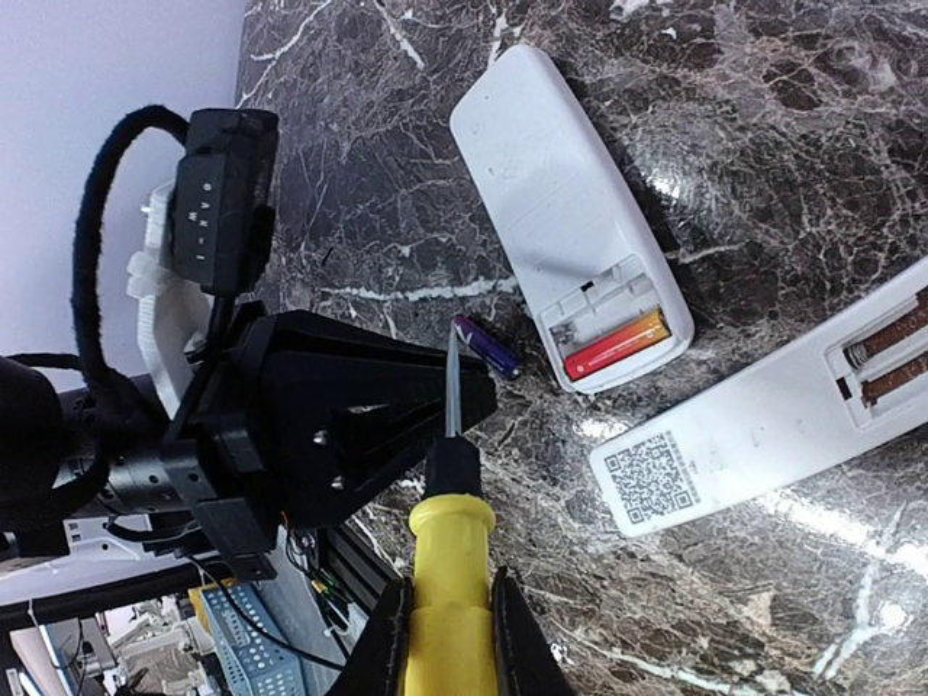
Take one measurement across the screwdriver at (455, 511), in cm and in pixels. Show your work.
Actual size: about 1.7 cm
Endpoints: (412, 511), (492, 511)
Size in pixels = 492 - 412 = 80 px
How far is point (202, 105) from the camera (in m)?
0.503
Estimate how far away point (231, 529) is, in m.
0.136
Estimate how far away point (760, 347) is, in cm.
13.3
